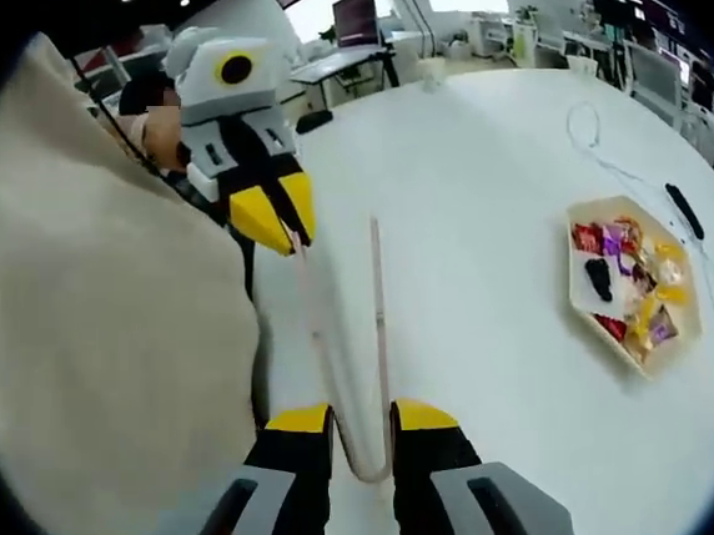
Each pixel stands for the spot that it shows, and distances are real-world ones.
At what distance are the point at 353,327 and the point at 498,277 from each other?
5.98 inches

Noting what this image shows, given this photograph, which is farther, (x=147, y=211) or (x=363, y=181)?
(x=363, y=181)

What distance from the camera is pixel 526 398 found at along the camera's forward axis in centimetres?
16.4

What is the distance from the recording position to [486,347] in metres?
0.202

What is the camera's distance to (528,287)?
0.710ft

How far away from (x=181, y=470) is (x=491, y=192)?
1.414 ft

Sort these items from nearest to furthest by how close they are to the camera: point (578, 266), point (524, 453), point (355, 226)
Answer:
point (524, 453) → point (578, 266) → point (355, 226)

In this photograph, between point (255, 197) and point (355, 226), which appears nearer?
point (255, 197)

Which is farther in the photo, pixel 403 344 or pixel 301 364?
pixel 301 364

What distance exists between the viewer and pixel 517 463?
0.135 m

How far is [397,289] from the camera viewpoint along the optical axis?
0.264m

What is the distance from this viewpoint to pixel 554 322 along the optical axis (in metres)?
0.188

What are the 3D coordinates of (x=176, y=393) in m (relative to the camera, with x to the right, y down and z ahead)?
(-0.143, 0.097, 0.155)

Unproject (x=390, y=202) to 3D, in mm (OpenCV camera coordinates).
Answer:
(43, -86, 342)

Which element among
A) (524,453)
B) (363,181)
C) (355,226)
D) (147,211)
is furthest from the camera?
(363,181)

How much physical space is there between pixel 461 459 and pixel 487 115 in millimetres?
551

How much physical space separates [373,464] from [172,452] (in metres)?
0.163

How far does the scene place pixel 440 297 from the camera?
0.801 ft

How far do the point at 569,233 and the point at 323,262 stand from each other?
27.5 cm

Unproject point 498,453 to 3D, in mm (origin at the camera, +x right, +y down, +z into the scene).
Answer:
(111, 144, 147)

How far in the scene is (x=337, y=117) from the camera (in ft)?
1.932

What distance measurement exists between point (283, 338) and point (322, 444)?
0.217m

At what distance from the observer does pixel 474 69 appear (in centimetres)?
271.0
